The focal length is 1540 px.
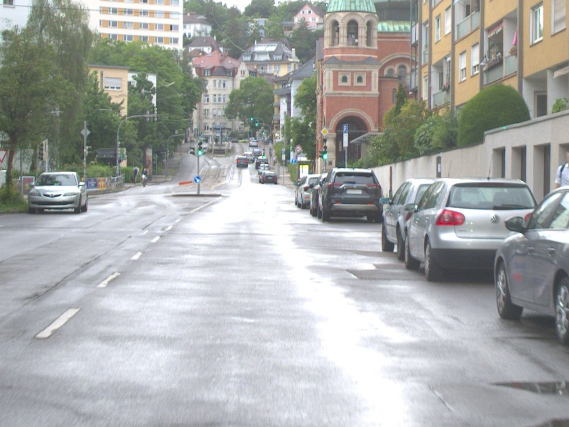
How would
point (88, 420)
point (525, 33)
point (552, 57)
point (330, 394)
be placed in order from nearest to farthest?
point (88, 420) < point (330, 394) < point (552, 57) < point (525, 33)

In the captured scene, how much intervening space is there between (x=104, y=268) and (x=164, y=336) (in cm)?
791

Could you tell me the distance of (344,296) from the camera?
58.2 feet

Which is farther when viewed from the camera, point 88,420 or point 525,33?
point 525,33

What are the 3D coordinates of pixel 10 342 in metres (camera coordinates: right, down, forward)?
(-2.22, 1.04, 12.52)

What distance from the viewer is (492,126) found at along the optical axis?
172ft

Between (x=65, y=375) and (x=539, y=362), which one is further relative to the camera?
(x=539, y=362)

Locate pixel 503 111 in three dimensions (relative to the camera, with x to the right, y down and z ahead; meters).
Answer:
(7.43, -3.44, 52.38)

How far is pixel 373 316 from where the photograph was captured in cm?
1574

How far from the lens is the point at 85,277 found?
19.5m

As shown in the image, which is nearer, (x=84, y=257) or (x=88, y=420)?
(x=88, y=420)

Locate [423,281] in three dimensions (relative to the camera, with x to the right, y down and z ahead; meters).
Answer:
(1.81, 0.88, 20.16)

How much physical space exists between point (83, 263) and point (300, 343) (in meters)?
9.67

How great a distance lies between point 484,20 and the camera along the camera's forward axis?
7169cm

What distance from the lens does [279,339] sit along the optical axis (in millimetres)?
13240

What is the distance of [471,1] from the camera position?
76.2 meters

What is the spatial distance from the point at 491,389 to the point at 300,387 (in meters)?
1.32

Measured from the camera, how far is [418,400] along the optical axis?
10234 mm

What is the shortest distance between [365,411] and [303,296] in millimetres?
7914

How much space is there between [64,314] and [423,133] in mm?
50383

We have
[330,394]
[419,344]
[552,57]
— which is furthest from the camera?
[552,57]

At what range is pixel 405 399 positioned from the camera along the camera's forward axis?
10139 millimetres

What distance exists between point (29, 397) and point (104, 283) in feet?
29.6
